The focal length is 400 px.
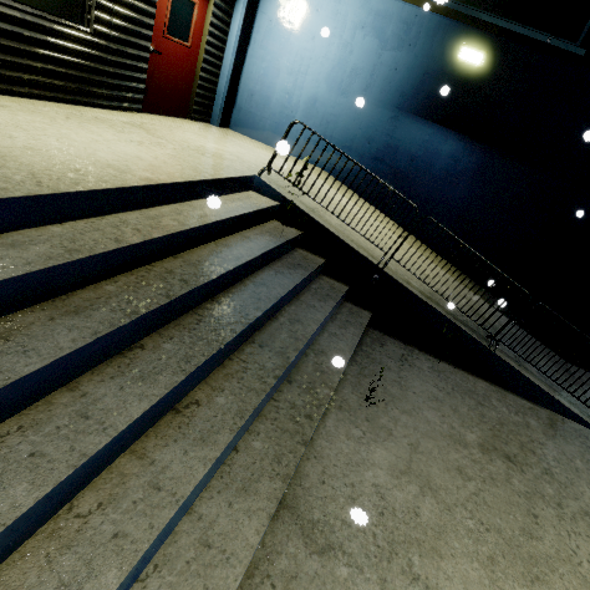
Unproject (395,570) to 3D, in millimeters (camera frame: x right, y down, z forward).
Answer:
(755, 2060, 2884)

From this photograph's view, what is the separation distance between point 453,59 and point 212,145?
505 centimetres

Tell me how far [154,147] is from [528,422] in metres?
6.34

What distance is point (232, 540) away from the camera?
2.53 m

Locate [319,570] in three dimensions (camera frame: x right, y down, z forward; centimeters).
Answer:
(18, 192, 274)

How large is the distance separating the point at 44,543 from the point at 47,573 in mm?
151

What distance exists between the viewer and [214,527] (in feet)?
8.46

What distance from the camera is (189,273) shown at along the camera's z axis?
3.89 metres

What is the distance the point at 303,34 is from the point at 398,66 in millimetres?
2189

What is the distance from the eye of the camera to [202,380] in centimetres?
336

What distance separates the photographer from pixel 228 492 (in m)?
2.82

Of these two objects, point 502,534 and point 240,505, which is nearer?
point 240,505

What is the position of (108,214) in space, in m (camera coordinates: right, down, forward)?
(-1.67, -0.72, 3.80)

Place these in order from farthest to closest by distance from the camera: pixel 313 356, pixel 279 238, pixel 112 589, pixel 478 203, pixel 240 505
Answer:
pixel 478 203, pixel 279 238, pixel 313 356, pixel 240 505, pixel 112 589

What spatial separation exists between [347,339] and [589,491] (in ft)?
11.0

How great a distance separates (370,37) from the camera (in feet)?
26.7

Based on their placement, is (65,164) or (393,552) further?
(65,164)

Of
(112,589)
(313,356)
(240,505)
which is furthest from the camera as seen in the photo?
(313,356)

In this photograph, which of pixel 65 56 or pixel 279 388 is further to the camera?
pixel 65 56

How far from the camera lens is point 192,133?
24.6ft

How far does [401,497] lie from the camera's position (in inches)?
138

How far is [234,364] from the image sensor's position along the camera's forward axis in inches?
145

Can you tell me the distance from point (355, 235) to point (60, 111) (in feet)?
14.5
